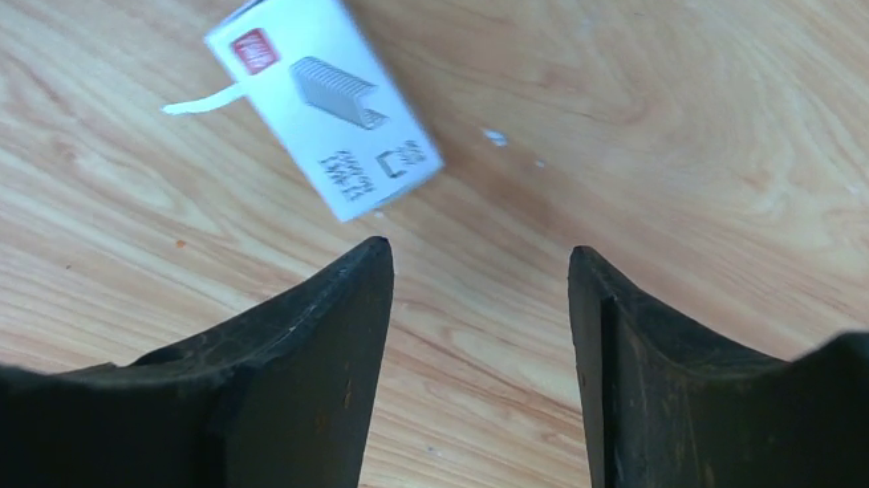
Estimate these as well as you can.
- How far across, left or right, is the small white box @ 289,47 from the jaws?
- From here, 42 millimeters left.
- How far forward until the jaws are level with the small white box @ 289,47?
- Something like 24 millimeters.
